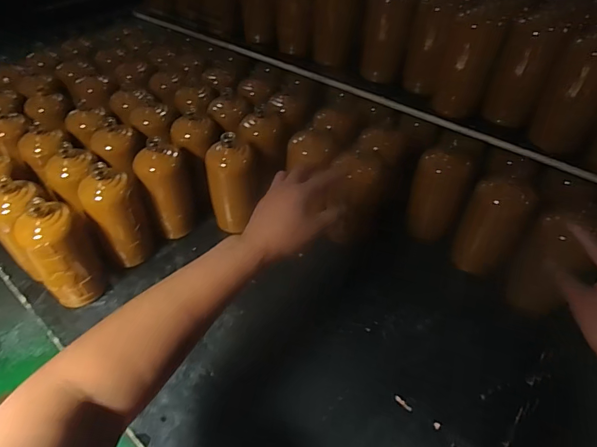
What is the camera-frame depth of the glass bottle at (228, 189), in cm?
72.6
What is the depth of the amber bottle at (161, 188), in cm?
72.0
